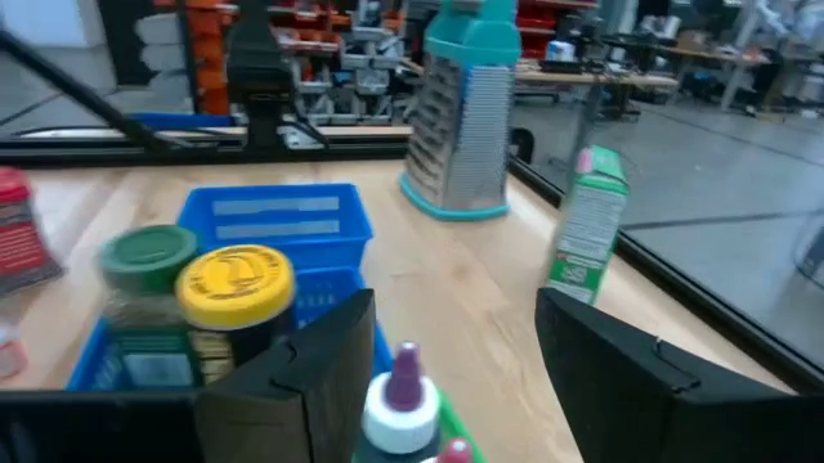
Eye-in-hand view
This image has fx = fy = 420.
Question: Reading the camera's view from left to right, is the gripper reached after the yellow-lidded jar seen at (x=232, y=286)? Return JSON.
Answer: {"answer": "yes"}

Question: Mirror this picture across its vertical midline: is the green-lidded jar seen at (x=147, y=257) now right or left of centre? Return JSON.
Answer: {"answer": "right"}

